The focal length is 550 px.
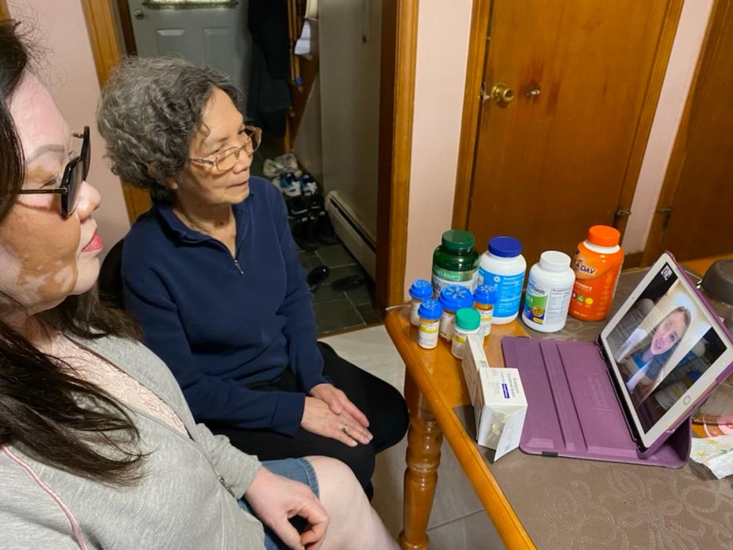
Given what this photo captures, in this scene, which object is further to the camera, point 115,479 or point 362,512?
point 362,512

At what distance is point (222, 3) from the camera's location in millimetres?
3749

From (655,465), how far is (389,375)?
129 cm

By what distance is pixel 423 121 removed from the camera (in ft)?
6.36

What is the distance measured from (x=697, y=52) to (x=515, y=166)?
0.86 metres

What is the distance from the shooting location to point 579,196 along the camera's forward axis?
2.33m

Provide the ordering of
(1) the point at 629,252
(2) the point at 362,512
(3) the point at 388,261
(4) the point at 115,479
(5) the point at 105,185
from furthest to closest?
(1) the point at 629,252, (3) the point at 388,261, (5) the point at 105,185, (2) the point at 362,512, (4) the point at 115,479

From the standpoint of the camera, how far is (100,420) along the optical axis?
0.66 m

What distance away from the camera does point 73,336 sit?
789mm

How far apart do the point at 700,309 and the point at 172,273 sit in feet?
2.87

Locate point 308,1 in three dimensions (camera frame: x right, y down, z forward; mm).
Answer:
(-299, -1407, 2855)

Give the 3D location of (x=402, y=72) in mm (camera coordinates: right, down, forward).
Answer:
(118, -661, 1814)

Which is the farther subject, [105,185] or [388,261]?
[388,261]

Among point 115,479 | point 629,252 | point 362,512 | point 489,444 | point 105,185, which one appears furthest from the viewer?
point 629,252

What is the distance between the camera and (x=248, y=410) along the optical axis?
1113mm

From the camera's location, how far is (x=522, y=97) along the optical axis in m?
2.00

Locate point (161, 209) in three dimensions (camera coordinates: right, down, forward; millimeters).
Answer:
(-394, -126, 1068)

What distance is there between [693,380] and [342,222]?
7.42ft

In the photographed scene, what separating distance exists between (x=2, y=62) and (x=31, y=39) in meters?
0.15

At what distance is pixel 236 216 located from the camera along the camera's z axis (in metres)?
1.17

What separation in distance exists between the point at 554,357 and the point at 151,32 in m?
3.71

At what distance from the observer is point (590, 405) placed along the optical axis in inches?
33.3
